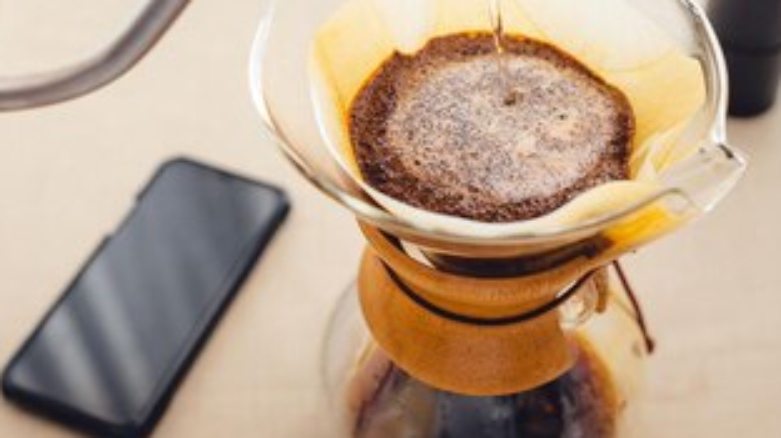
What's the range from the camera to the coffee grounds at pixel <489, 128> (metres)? 0.488
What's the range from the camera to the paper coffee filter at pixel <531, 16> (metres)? 0.526
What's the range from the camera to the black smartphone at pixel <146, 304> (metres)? 0.575
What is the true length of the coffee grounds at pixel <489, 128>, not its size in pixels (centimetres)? 8.8
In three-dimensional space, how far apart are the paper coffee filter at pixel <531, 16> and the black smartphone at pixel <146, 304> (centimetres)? 18.2
